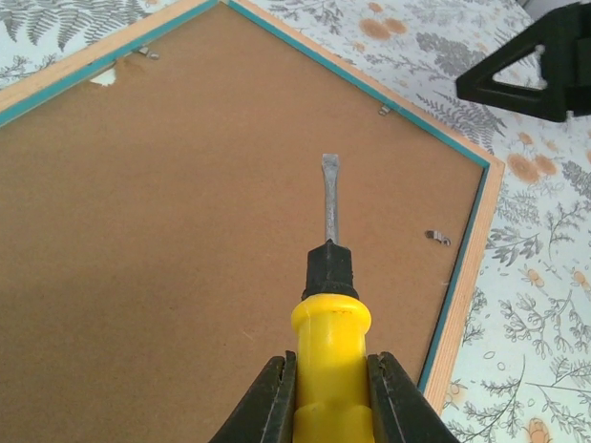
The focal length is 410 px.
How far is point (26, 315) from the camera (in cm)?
20.8
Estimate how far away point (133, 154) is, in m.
0.277
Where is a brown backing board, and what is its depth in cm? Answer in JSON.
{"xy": [117, 238], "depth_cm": 24.4}
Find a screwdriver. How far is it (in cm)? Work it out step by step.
Pixel: (331, 319)
Edge pixels: (297, 306), (365, 305)
Apparent span = √((365 - 297)² + (306 - 305)²) = 68 px
Physical span ≈ 1.6 cm
Distance = focal length · physical span / apparent span = 410 · 1.6 / 68 = 9.6 cm
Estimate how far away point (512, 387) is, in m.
0.292
